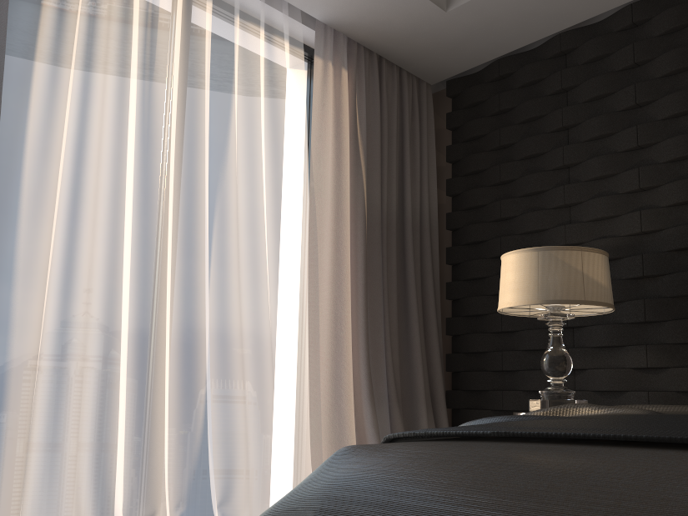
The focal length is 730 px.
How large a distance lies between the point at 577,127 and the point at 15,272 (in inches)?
101

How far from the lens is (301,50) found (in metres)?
3.62

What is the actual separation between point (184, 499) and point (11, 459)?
728 mm

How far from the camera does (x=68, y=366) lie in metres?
2.57

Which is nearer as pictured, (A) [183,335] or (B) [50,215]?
(B) [50,215]

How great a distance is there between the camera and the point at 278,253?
3399 millimetres

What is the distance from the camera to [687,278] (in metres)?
2.97

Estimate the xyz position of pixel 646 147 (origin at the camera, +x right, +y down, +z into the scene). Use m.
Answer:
(1.37, -0.50, 3.25)

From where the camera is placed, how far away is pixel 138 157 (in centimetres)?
293

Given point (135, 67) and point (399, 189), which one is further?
point (399, 189)

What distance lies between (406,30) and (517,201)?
104 centimetres

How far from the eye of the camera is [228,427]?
3064 mm

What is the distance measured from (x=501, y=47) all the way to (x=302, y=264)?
63.0 inches

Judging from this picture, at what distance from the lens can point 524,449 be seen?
3.80 feet

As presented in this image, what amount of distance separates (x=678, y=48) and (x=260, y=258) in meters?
2.06

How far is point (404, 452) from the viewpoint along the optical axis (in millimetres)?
1322

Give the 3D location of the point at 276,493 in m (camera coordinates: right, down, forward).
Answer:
(-0.30, 1.03, 3.22)

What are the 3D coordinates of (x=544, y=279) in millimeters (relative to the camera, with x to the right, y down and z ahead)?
(764, 82, 2742)

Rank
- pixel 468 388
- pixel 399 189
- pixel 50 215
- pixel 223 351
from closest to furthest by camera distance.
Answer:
pixel 50 215
pixel 223 351
pixel 468 388
pixel 399 189

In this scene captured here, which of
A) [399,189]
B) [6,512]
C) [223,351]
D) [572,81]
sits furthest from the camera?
[399,189]

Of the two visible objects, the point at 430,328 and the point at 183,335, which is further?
the point at 430,328

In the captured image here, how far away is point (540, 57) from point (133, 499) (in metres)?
2.85

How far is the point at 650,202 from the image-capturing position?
3.20 m
